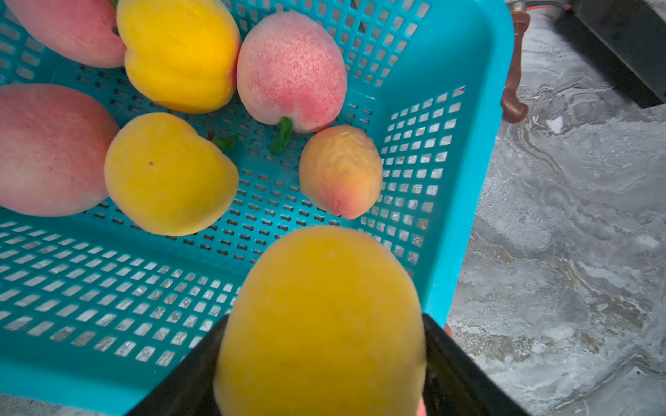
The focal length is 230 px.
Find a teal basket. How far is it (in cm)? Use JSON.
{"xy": [114, 296], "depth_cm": 15.4}
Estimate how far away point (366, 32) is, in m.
0.173
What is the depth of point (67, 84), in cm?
19.5
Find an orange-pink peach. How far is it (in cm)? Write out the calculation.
Location: (341, 162)
Edge pixels: (329, 212), (354, 128)
Size in pixels = sqrt((354 - 329)^2 + (212 - 128)^2) = 88 px
Actual size: about 6.2 cm
Distance from the camera = focal length * actual size / size in pixels = 230 * 6.2 / 88 = 16.2 cm
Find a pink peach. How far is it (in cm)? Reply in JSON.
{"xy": [73, 26], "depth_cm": 14.3}
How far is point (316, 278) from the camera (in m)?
0.075
